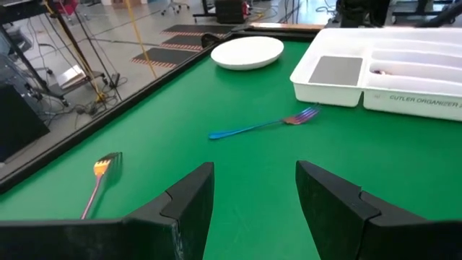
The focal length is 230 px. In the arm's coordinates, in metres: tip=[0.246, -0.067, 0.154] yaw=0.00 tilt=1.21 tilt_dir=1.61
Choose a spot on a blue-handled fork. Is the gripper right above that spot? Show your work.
Blue-handled fork: at (263, 124)
Spot straight below the gripper: below the picture
Offset right in the picture ~ 0.025 m
Offset up in the picture ~ 0.260 m
Picture right, in the arm's axes = (cos(yaw), sin(yaw)) = (cos(0.00), sin(0.00)) = (1.000, 0.000)
Picture up, in the arm's axes = (-sin(yaw), cos(yaw)) = (0.000, 1.000)
Move = offset right * picture right + offset up * picture up = 0.025 * (1.000, 0.000) + 0.260 * (0.000, 1.000) = (0.025, 0.260) m
New position = tip + move = (0.246, -0.067) + (0.025, 0.260) = (0.271, 0.193) m
Distance to move = sqrt(0.025**2 + 0.260**2) = 0.261 m
Lined up (within 0.02 m)? 0.261 >= 0.02, so no
